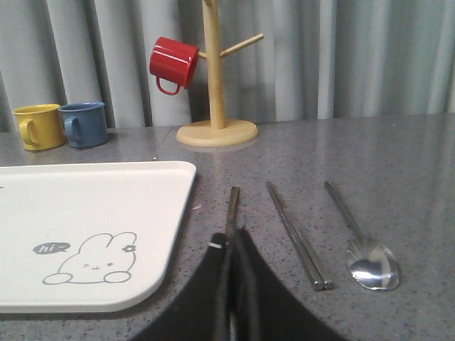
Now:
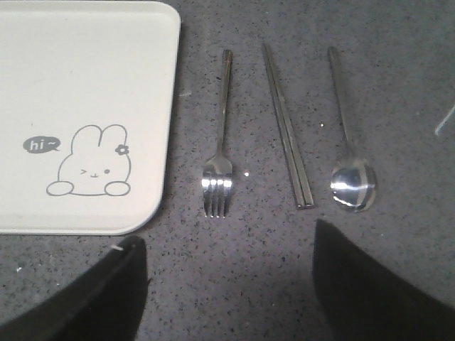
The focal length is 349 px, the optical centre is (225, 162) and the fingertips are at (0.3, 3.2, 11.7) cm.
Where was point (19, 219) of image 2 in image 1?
[5, 304]
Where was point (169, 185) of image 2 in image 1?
[173, 274]
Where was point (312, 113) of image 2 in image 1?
[318, 220]
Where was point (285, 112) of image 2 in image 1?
[291, 218]
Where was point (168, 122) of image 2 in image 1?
[178, 228]
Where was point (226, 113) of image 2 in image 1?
[234, 221]
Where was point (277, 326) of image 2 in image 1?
out of view
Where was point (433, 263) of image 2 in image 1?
out of view
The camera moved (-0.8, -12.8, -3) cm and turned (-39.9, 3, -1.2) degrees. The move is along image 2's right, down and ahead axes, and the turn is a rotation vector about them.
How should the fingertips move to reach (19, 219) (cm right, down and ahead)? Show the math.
In image 1: (5, 304)
Lens distortion: small
With the camera's turn undone = (5, 304) rotated by (39.9, -3, 1.2) degrees = (-16, 46)
Disparity in y = 46 − 219 = -173 px
Pixels from centre = 46 − 162 = -116 px
Depth = (focal length × move down − pixels from centre × move ahead) / disparity = (349 × (-12.8) − (-116) × (-3)) / (-173) = (-4467.2 − 348) / (-173) = -4815.2 / (-173) = 27.8 cm
Right of the camera ≈ -16.1 cm
Down from the camera ≈ 4.6 cm
From the fingertips = (right, down, depth) − fingertips = (-16.1, 4.6, 27.8) − (0.3, 3.2, 11.7) = (-16.4, 1.4, 16.1) cm
Between the fingers? no
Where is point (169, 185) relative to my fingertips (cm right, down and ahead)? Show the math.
In image 1: (173, 274)
Lens distortion: small
With the camera's turn undone = (173, 274) rotated by (39.9, -3, 1.2) degrees = (152, 19)
Disparity in y = 19 − 185 = -166 px
Pixels from centre = 19 − 162 = -143 px
Depth = (focal length × move down − pixels from centre × move ahead) / disparity = (349 × (-12.8) − (-143) × (-3)) / (-166) = (-4467.2 − 429) / (-166) = -4896.2 / (-166) = 29.5 cm
Right of the camera = (x − centre x) × depth / focal length = (169 − 225) × 29.5 / 349 = -4.7 cm
Down from the camera = (y − centre y) × depth / focal length = (185 − 162) × 29.5 / 349 = 1.9 cm
From the fingertips = (right, down, depth) − fingertips = (-4.7, 1.9, 29.5) − (0.3, 3.2, 11.7) = (-5.0, -1.3, 17.8) cm
Between the fingers? no
